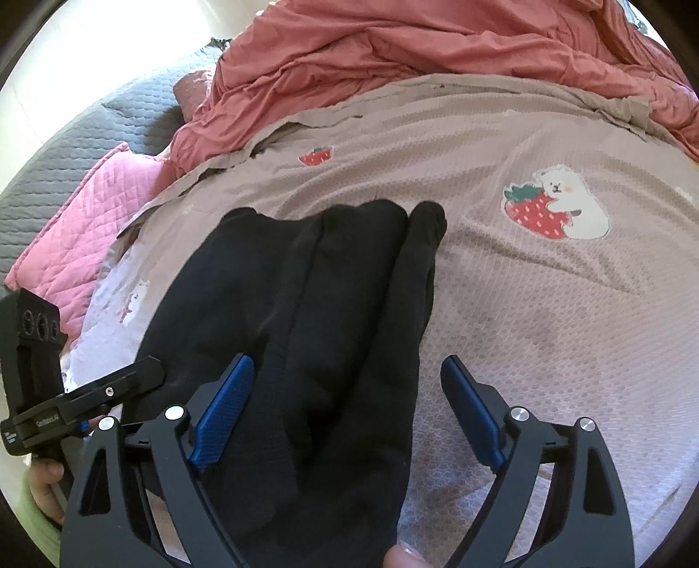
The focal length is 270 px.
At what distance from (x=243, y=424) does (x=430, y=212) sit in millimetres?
138

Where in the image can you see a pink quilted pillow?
(74, 227)

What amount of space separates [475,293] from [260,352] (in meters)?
0.125

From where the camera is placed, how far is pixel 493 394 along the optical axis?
0.078 meters

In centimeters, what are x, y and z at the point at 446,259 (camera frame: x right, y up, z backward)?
(6.7, 1.9, -17.2)

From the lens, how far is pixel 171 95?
85.2 cm

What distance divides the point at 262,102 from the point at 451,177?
0.466 meters

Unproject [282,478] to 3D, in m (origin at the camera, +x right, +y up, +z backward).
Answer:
(-0.023, -0.069, -0.078)

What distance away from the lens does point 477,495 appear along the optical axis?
83mm

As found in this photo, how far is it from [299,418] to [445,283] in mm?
119

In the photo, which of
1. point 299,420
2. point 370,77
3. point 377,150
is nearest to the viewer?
point 299,420

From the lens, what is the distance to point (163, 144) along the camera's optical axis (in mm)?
859

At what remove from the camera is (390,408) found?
0.087 meters

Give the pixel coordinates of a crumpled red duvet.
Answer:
[437, 48]

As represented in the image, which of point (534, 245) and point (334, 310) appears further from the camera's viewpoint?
point (534, 245)

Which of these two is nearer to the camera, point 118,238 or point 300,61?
point 300,61

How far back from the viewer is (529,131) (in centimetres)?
21.8

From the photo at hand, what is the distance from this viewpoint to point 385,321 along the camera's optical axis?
0.353ft

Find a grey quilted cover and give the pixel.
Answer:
(88, 131)

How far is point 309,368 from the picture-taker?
0.321ft
